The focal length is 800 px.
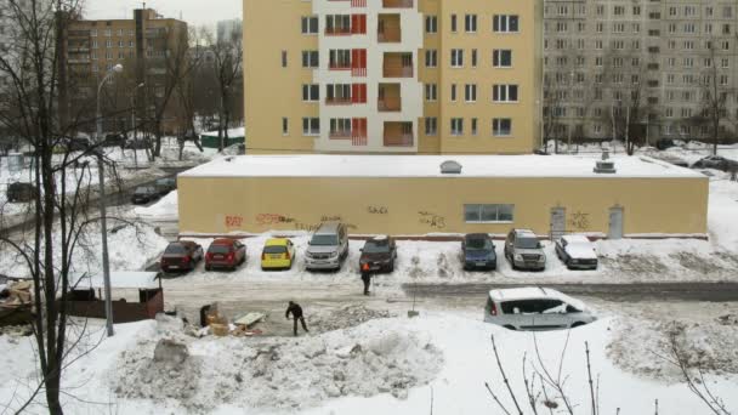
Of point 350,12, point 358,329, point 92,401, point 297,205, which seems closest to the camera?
point 92,401

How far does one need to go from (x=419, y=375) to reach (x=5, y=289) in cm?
1425

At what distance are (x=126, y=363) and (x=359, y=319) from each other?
8.01 meters

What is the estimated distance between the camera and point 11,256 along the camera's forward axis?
30.6m

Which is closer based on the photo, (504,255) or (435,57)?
(504,255)

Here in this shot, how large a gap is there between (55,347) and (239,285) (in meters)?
16.3

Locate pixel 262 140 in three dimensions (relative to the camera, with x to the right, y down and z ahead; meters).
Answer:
(-7.00, -4.44, 52.72)

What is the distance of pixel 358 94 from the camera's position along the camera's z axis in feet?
166

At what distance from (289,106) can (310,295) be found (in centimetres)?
2518

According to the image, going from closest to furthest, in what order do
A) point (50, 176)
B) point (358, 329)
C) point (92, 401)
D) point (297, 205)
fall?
point (50, 176) < point (92, 401) < point (358, 329) < point (297, 205)

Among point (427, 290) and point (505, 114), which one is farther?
point (505, 114)

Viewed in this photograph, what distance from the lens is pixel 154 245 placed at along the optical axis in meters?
35.9

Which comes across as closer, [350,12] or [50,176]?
[50,176]

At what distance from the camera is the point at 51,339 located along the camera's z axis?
14055mm

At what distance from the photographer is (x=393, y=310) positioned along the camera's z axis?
27.0m

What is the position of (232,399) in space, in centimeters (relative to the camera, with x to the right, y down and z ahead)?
(-303, 427, 1777)

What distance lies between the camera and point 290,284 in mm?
30875

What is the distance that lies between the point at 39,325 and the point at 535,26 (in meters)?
45.9

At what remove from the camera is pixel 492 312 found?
22.5 m

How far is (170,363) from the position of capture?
18.6 metres

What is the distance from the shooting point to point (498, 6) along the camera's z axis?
163ft

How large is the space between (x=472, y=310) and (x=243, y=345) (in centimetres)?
940

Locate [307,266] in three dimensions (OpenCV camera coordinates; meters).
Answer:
(-2.46, 2.36, 32.12)
